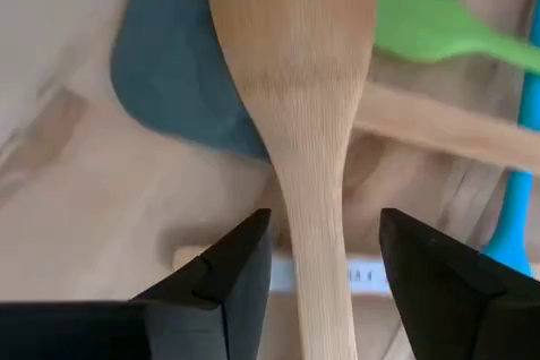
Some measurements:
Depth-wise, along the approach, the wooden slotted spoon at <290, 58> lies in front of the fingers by 3.3 centimeters.
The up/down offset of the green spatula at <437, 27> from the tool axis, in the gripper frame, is 5.4 centimeters up.
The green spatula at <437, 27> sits 10.1 centimeters from the gripper's fingertips.
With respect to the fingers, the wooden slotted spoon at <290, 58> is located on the left.
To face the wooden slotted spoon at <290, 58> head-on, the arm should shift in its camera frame up.
